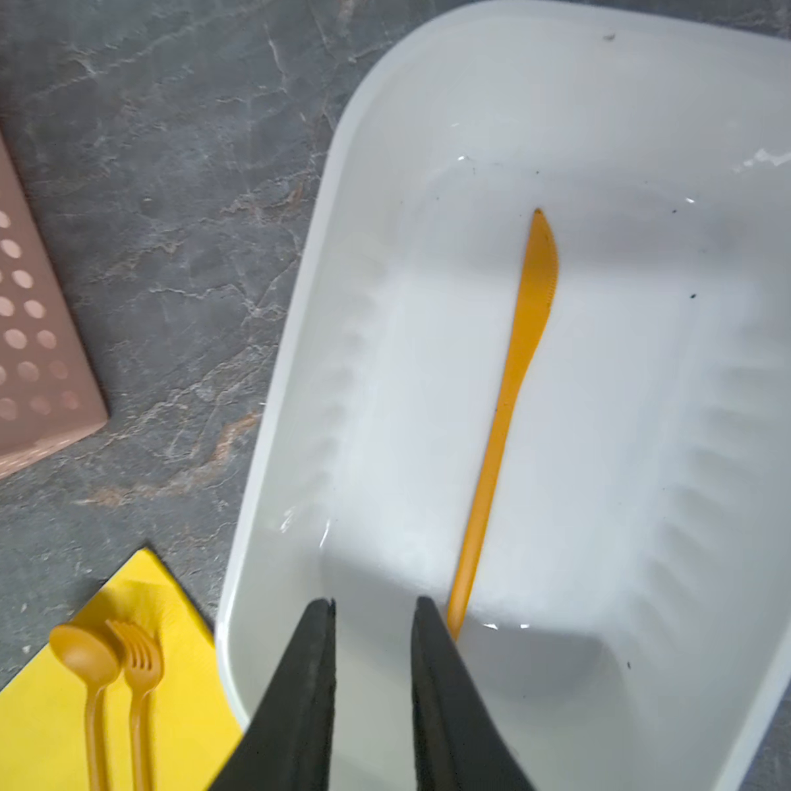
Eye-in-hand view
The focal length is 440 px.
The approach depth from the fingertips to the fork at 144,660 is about 9.0 cm.
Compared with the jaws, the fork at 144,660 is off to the left.
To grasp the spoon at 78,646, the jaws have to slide left.
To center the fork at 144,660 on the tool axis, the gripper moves 12.3 cm left and 15.0 cm down.
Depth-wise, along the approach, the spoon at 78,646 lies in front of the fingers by 9.0 cm.
